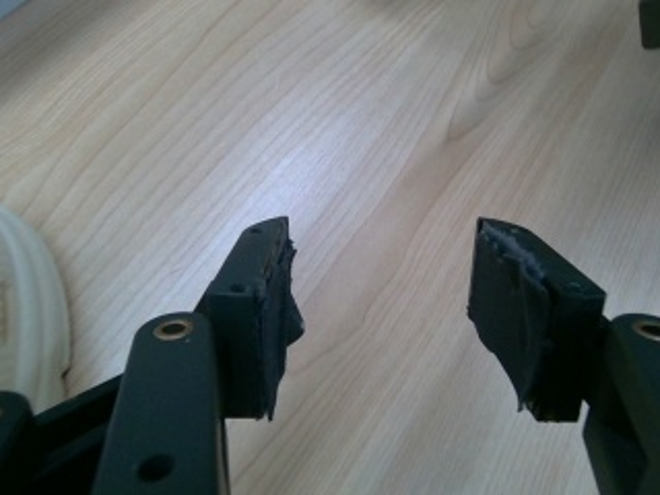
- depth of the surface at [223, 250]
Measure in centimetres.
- 17.5 centimetres
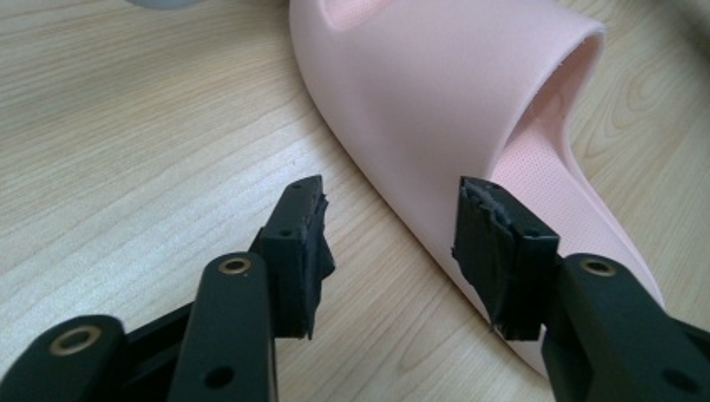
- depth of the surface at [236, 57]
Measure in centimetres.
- 17.7 centimetres
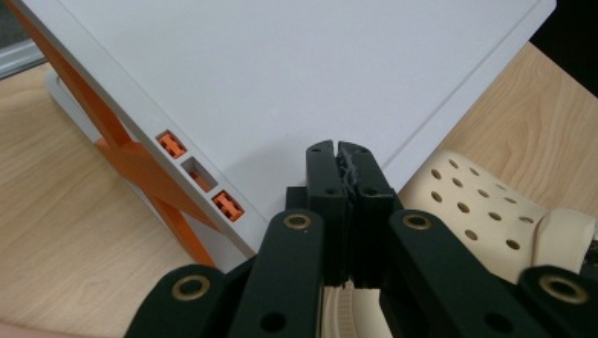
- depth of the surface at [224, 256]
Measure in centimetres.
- 24.8 centimetres
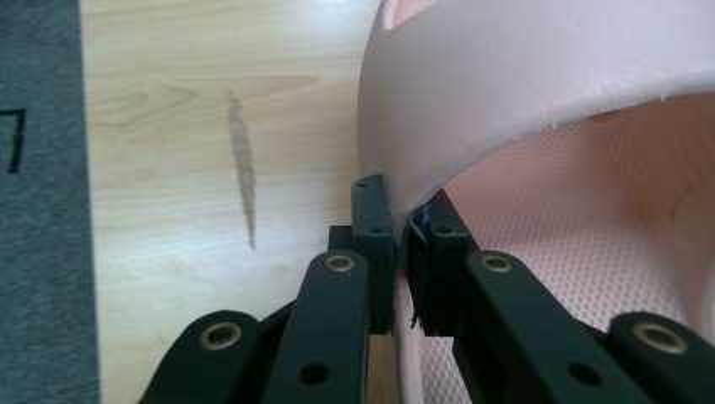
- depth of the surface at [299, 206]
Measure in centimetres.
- 19.2 centimetres
